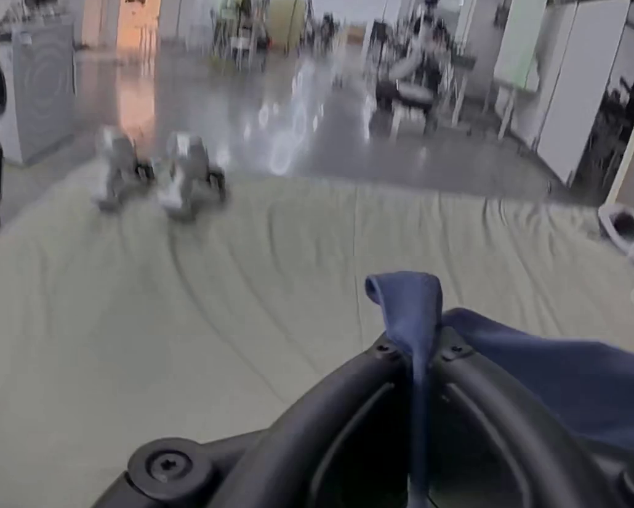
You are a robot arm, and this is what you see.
| the surface at x=541, y=264 to the surface at x=315, y=300 dist | 24.2in. |
| 3D distance between the surface at x=436, y=189 and the surface at x=353, y=386 | 95.8in. |
| depth to the surface at x=362, y=15 | 236.4in. |
| depth gap the surface at x=315, y=300 vs the surface at x=447, y=388 | 24.0in. |
| depth to the surface at x=353, y=386 | 3.2in. |
